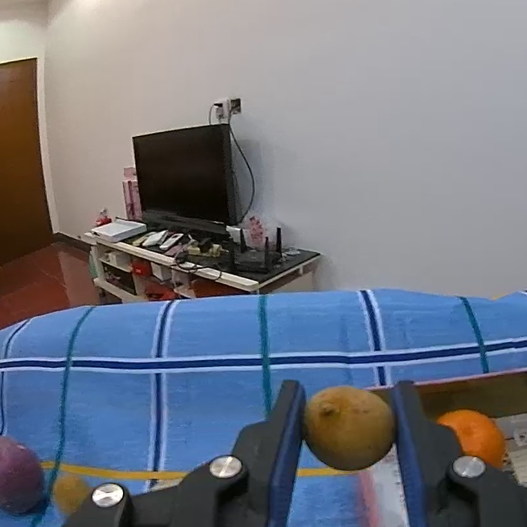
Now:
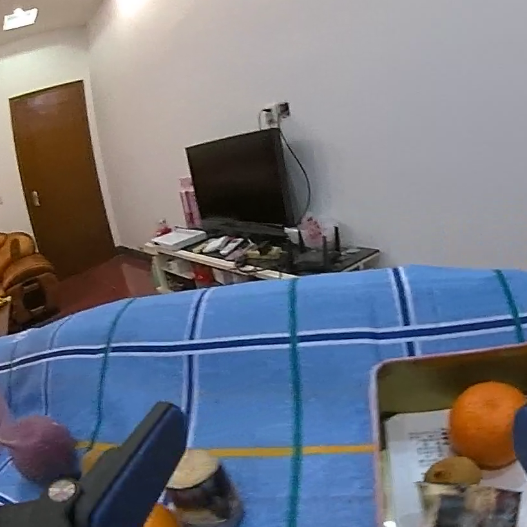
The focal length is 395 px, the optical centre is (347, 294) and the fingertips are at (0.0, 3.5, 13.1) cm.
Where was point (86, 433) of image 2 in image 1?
[49, 453]
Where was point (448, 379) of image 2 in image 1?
[421, 405]
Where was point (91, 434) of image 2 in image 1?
[55, 454]
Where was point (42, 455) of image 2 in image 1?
[14, 482]
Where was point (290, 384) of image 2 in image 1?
[263, 407]
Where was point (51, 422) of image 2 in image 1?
[16, 445]
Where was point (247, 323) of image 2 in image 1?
[216, 342]
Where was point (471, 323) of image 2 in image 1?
[439, 350]
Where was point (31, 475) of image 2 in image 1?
[0, 502]
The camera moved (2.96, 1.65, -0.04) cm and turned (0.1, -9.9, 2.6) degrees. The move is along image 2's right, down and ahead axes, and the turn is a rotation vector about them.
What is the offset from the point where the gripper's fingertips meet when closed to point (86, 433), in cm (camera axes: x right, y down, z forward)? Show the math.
Match in image 1: (49, 453)
Lens distortion: too large to triangulate
Depth by eye ≈ 23.5 cm
Right of the camera ≈ -19.6 cm
Down from the camera ≈ 10.4 cm
Offset = (right, down, depth) − fingertips = (-19.6, 10.4, 23.5) − (0.0, 3.5, 13.1) = (-19.6, 6.9, 10.4) cm
Is that point where the fingertips would close? no
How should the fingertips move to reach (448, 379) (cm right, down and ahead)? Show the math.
Match in image 1: (421, 405)
Lens distortion: small
Without the rotation = (421, 405) rotated by (-0.1, 9.9, -2.6) degrees = (500, 406)
Shift in x = 500 − 448 = 52 px
Pixels from centre = 500 − 347 = 153 px
Depth = (focal length × move right − pixels from centre × move ahead) / shift = (395 × 2.96 − 153 × (-0.04)) / 52 = (1169.2 − (-6.12)) / 52 = 1175.32 / 52 = 22.6 cm
Right of the camera ≈ 6.1 cm
Down from the camera ≈ 5.0 cm
Offset = (right, down, depth) − fingertips = (6.1, 5.0, 22.6) − (0.0, 3.5, 13.1) = (6.1, 1.5, 9.5) cm
Is that point where the fingertips would close? no
